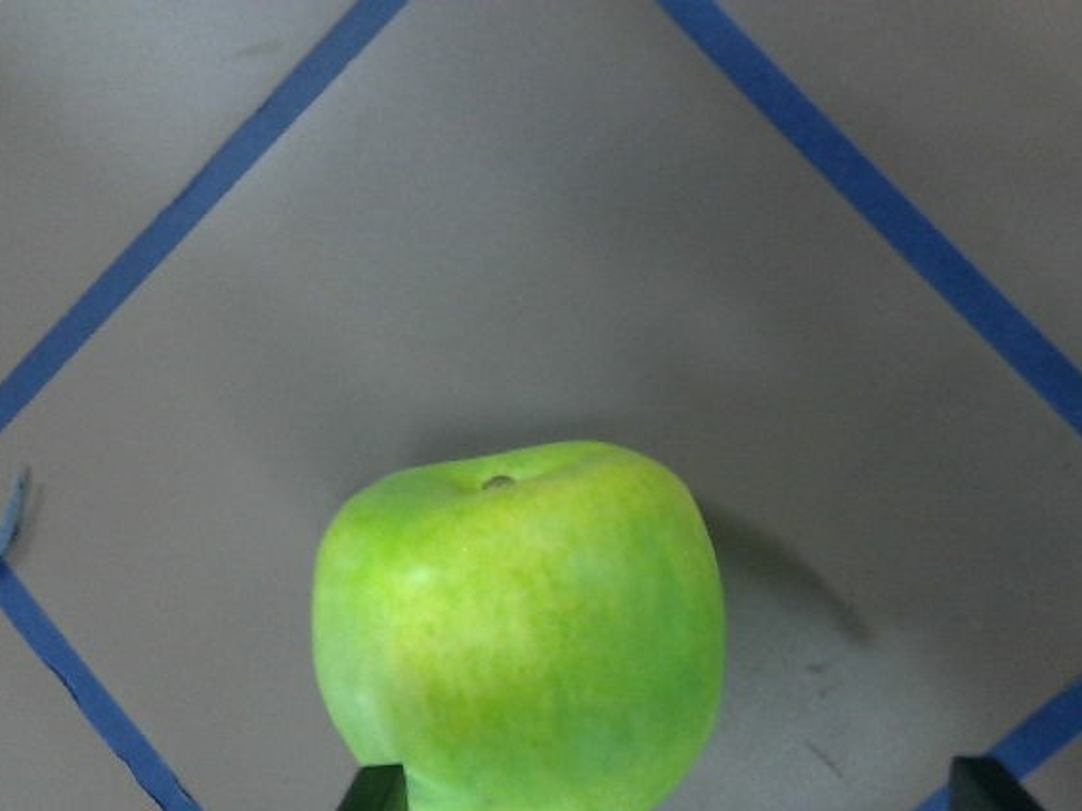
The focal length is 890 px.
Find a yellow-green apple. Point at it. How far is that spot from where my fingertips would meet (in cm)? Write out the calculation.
Where the fingertips would meet: at (672, 780), depth ≈ 16.0 cm
Yellow-green apple: at (520, 643), depth ≈ 14.5 cm
Ahead = object depth - fingertip depth = 14.5 - 16.0 = -1.5 cm
Right of the fingertips ≈ -2.6 cm
Down from the fingertips ≈ -2.8 cm
Total distance = √(ahead² + right² + down²) = √((-1.5)² + (-2.6)² + (-2.8)²) = 4.1 cm
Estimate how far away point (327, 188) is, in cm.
22.4
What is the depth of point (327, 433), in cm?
22.5
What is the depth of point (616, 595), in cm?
15.0
